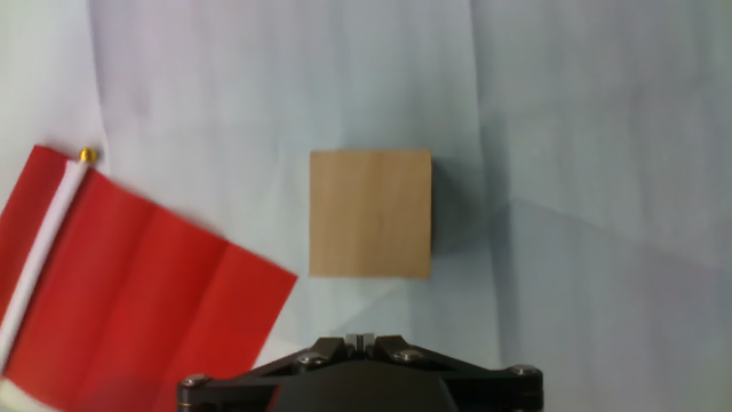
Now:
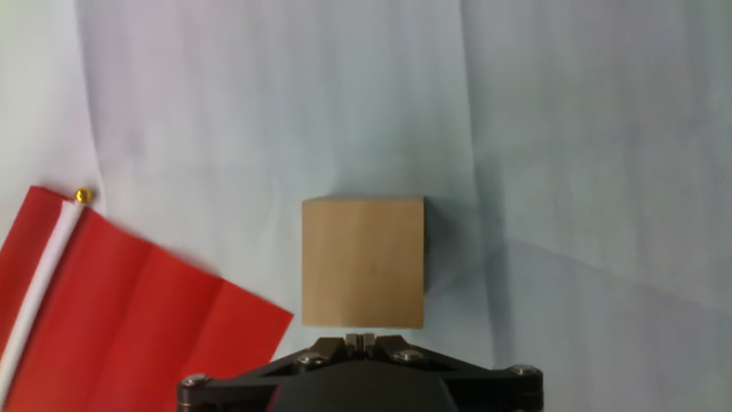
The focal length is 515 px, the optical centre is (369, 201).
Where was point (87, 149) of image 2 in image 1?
[90, 108]
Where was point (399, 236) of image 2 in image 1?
[406, 189]
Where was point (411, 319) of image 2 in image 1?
[417, 271]
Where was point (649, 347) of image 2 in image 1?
[651, 306]
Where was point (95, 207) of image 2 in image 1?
[99, 168]
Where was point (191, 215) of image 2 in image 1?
[195, 176]
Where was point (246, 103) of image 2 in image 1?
[250, 62]
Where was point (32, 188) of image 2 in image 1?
[36, 147]
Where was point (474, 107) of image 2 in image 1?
[479, 66]
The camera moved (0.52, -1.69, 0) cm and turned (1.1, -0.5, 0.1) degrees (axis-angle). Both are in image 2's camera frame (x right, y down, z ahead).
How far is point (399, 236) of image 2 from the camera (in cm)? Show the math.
In image 1: (406, 189)
Lens distortion: small
With the camera's turn undone = (406, 189) rotated by (-1.1, 0.5, -0.1) degrees = (410, 199)
Parallax in y = 199 - 236 = -37 px
Pixels from centre = 199 - 201 = -2 px
Depth = (focal length · move down - pixels from centre · move ahead) / parallax = (515 · (-1.69) - (-2) · 0) / (-37) = (-870.35 - 0) / (-37) = -870.35 / (-37) = 23.5 cm
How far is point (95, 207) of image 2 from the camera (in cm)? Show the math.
In image 1: (99, 168)
Lens distortion: small
With the camera's turn undone = (99, 168) rotated by (-1.1, 0.5, -0.1) degrees = (105, 179)
Parallax in y = 179 - 207 = -28 px
Pixels from centre = 179 - 201 = -22 px
Depth = (focal length · move down - pixels from centre · move ahead) / parallax = (515 · (-1.69) - (-22) · 0) / (-28) = (-870.35 - 0) / (-28) = -870.35 / (-28) = 31.1 cm
